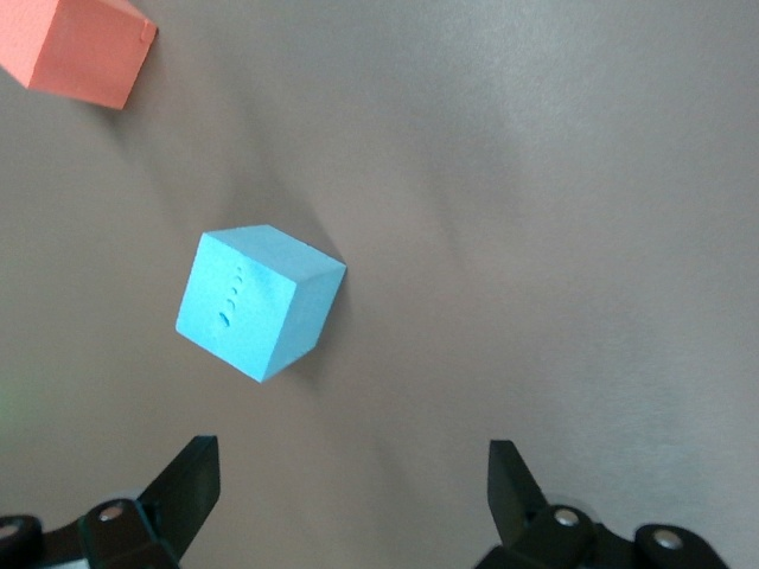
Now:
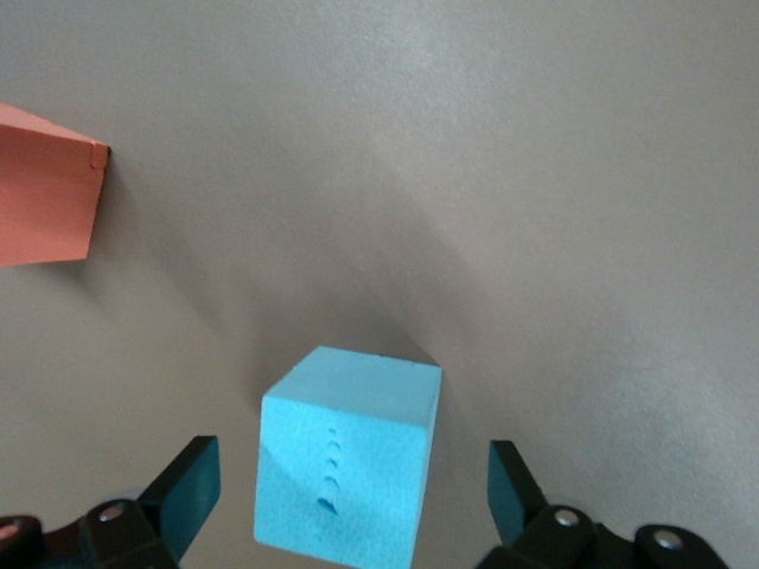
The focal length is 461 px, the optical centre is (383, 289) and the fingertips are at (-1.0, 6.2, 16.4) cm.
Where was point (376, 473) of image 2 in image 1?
[259, 304]
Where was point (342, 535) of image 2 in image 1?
[228, 340]
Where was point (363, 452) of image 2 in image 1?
[255, 288]
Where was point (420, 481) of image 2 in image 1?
[285, 318]
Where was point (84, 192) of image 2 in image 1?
[132, 58]
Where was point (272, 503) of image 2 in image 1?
[191, 306]
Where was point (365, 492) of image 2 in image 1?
[250, 315]
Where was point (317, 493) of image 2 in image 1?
[220, 308]
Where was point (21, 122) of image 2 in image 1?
out of view
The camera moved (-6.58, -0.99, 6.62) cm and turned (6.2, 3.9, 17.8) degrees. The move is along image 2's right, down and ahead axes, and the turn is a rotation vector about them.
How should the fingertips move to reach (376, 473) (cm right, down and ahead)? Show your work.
Match in image 1: (259, 304)
Lens distortion: small
With the camera's turn undone = (259, 304) rotated by (-6.2, -3.9, -17.8) degrees = (242, 398)
Parallax in x = 242 - 376 = -134 px
Pixels from centre = 242 - 383 = -141 px
Depth = (focal length * move right - pixels from centre * move ahead) / parallax = (461 * (-6.58) - (-141) * 6.62) / (-134) = (-3033.38 - (-933.42)) / (-134) = -2099.96 / (-134) = 15.7 cm
Right of the camera = (x - centre x) * depth / focal length = (376 - 383) * 15.7 / 461 = -0.2 cm
Down from the camera = (y - centre y) * depth / focal length = (473 - 289) * 15.7 / 461 = 6.3 cm
From the fingertips = (right, down, depth) - fingertips = (-0.2, 6.3, 15.7) - (-1.0, 6.2, 16.4) = (0.8, 0.1, -0.7) cm
If I closed now, would that point be between the fingertips? yes
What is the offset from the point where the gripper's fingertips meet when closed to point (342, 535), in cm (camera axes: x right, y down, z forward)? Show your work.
Match in image 1: (228, 340)
Lens distortion: small
With the camera's turn undone = (228, 340) rotated by (-6.2, -3.9, -17.8) degrees = (221, 445)
Parallax in x = 221 - 342 = -121 px
Pixels from centre = 221 - 383 = -162 px
Depth = (focal length * move right - pixels from centre * move ahead) / parallax = (461 * (-6.58) - (-162) * 6.62) / (-121) = (-3033.38 - (-1072.44)) / (-121) = -1960.94 / (-121) = 16.2 cm
Right of the camera = (x - centre x) * depth / focal length = (342 - 383) * 16.2 / 461 = -1.4 cm
Down from the camera = (y - centre y) * depth / focal length = (535 - 289) * 16.2 / 461 = 8.6 cm
From the fingertips = (right, down, depth) - fingertips = (-1.4, 8.6, 16.2) - (-1.0, 6.2, 16.4) = (-0.4, 2.4, -0.2) cm
If I closed now, would that point be between the fingertips? no
